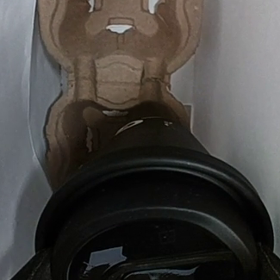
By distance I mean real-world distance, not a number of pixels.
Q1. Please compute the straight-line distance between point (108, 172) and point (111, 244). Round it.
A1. 1 inch

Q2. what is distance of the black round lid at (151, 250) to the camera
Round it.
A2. 3 inches

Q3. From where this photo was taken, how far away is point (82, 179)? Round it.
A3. 4 inches

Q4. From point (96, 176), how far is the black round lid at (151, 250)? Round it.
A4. 1 inch

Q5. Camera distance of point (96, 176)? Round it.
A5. 4 inches

